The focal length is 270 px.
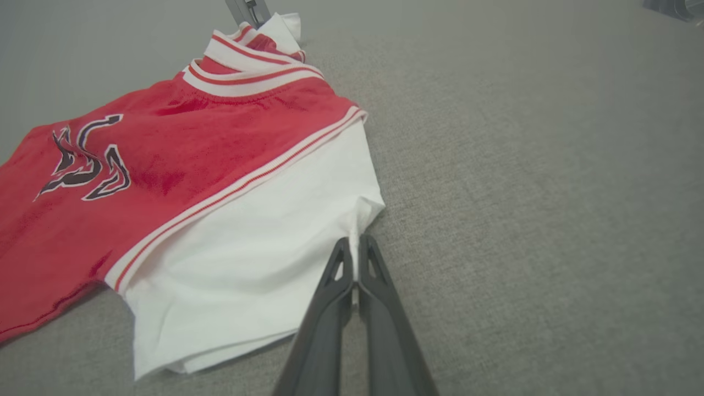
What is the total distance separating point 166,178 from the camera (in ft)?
0.507

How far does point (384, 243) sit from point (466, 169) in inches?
2.23

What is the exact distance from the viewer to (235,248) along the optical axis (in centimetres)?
12.6

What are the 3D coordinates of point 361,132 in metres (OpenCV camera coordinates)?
(0.005, -0.047, 0.151)

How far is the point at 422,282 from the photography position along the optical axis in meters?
0.108

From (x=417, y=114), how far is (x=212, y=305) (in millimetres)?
150

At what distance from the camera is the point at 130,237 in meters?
0.137

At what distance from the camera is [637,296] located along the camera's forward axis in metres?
0.092

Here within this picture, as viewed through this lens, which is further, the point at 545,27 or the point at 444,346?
the point at 545,27

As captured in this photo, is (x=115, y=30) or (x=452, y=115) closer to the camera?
(x=452, y=115)

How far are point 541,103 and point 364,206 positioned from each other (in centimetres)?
12.0

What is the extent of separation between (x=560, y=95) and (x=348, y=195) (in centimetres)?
13.5

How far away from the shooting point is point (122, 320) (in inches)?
5.10

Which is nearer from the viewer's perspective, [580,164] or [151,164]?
[580,164]

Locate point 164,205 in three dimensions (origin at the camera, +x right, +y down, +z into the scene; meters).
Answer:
(-0.104, -0.007, 0.150)

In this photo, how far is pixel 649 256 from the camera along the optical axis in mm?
98

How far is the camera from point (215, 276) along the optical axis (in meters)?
0.119

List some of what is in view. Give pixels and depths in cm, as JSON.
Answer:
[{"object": "white sleeve", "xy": [264, 242], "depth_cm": 12.5}]
